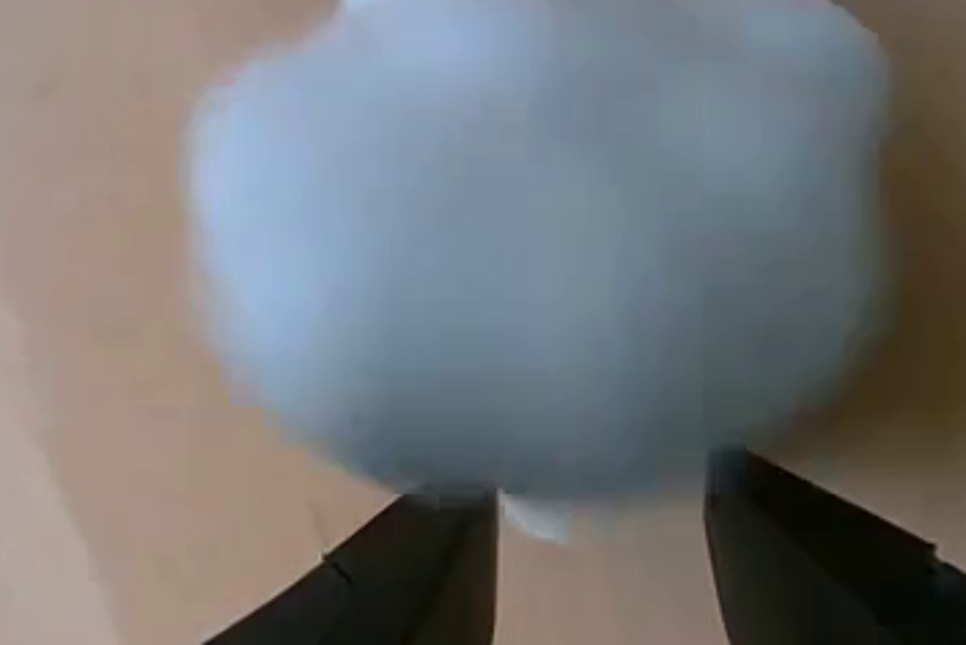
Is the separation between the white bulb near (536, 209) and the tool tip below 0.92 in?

no

